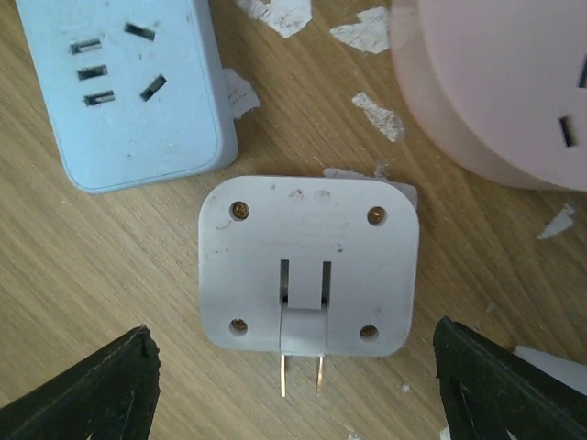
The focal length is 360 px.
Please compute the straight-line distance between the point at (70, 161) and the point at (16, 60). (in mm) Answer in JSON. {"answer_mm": 54}
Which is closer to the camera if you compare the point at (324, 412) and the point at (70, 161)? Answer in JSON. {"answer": "point at (70, 161)"}
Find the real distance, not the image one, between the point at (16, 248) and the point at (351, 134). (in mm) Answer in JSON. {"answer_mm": 124}
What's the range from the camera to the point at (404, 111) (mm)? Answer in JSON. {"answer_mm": 114}
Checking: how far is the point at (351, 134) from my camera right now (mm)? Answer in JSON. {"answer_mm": 116}
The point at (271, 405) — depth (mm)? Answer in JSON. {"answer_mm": 131}
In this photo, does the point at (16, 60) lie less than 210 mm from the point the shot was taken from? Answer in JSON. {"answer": true}
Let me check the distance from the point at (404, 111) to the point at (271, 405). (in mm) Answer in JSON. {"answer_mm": 113}
